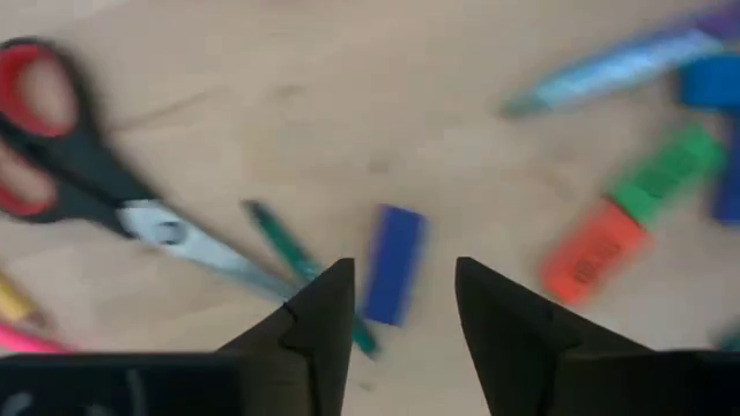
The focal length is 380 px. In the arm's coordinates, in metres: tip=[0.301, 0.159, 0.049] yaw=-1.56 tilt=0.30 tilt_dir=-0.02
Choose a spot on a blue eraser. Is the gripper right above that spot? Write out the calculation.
Blue eraser: at (393, 265)
Going straight down, the gripper lands at: (395, 249)
Gap right in the picture ≈ -0.001 m
Gap up in the picture ≈ -0.007 m
Picture right, in the arm's axes = (cos(yaw), sin(yaw)) = (cos(-1.56), sin(-1.56)) = (0.011, -1.000)
Picture up, in the arm's axes = (-sin(yaw), cos(yaw)) = (1.000, 0.011)
Move = gap right · picture right + gap up · picture up = -0.001 · (0.011, -1.000) + (-0.007) · (1.000, 0.011) = (-0.007, 0.001) m
Goal = tip + move = (0.301, 0.159) + (-0.007, 0.001) = (0.294, 0.160) m
Distance to move = √((-0.007)² + 0.001²) = 0.007 m
Lined up (within 0.02 m)? 0.007 < 0.02, so yes
